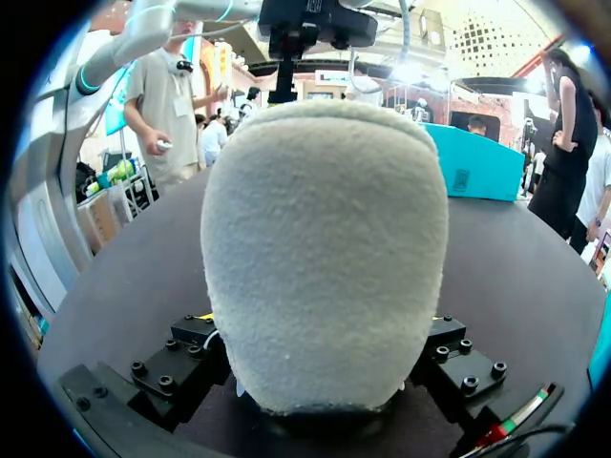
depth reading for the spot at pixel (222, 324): 5cm
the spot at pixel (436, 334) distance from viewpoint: 6cm
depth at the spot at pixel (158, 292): 14cm
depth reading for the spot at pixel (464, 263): 17cm
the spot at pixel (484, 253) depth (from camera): 19cm
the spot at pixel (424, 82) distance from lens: 397cm
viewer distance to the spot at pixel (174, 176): 65cm
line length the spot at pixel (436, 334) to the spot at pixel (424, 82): 664cm
